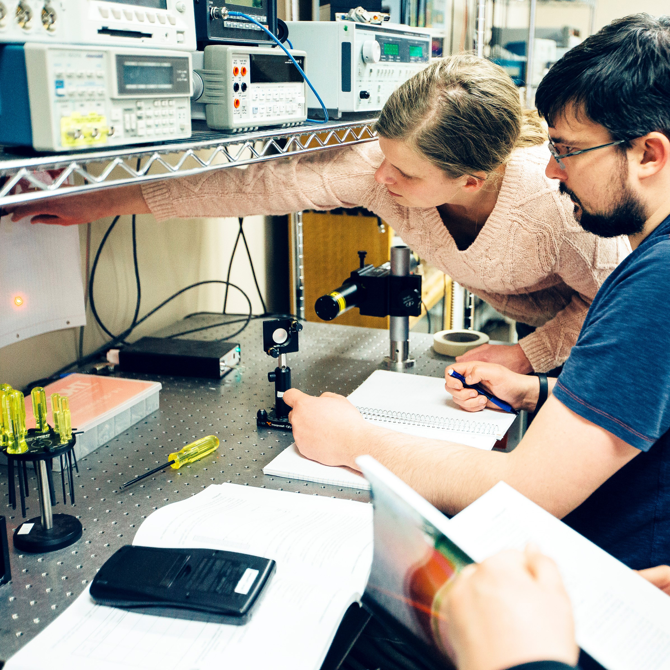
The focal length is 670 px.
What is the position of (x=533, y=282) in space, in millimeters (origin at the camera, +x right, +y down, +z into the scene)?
(426, -113, 1430)

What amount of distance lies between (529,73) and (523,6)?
1.29m

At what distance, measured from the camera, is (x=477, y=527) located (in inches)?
29.7

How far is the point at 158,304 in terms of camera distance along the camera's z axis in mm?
1833

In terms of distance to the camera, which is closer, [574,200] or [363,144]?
[574,200]

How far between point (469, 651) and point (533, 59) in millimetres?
3057

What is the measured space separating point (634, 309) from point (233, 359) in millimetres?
974

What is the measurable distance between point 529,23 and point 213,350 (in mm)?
2008

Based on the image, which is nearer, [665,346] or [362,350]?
[665,346]

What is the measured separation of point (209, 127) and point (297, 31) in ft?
1.55

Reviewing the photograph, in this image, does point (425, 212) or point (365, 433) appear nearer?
point (365, 433)

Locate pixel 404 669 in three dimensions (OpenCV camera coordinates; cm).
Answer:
(8, 37, 74)

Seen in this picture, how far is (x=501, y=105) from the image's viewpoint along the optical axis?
1221 millimetres

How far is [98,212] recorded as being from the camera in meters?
1.36

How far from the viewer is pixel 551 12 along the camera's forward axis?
12.9 ft

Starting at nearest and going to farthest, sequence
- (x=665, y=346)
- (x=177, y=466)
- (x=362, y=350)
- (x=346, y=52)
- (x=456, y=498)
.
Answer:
1. (x=665, y=346)
2. (x=456, y=498)
3. (x=177, y=466)
4. (x=346, y=52)
5. (x=362, y=350)

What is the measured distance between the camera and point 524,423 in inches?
50.9

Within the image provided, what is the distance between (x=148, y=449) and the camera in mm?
1162

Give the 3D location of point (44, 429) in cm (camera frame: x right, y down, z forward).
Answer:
(-38, 12, 87)

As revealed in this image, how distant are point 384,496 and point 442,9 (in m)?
2.64

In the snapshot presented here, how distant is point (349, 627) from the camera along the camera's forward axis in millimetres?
765

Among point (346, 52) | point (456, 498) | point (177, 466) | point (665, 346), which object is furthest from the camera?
point (346, 52)

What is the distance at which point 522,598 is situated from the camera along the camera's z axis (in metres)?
0.57
